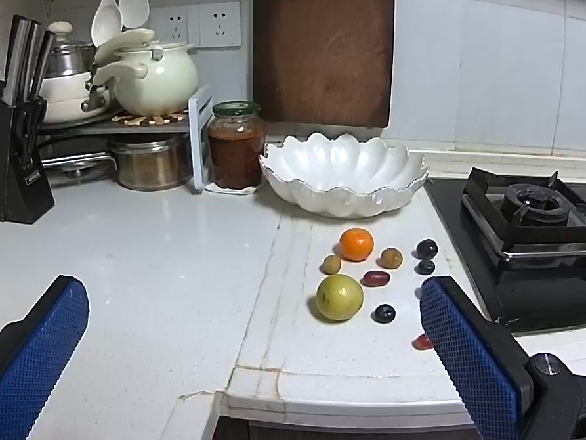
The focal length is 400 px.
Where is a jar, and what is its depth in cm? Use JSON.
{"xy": [234, 130], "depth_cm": 68.4}
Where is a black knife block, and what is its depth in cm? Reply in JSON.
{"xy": [4, 180], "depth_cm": 56.3}
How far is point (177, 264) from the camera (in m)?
0.503
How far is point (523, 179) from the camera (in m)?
0.602
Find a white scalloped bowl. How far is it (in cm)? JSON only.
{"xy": [376, 175], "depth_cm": 73.9}
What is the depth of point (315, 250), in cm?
52.7
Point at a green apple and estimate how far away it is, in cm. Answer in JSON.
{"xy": [340, 296], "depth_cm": 38.2}
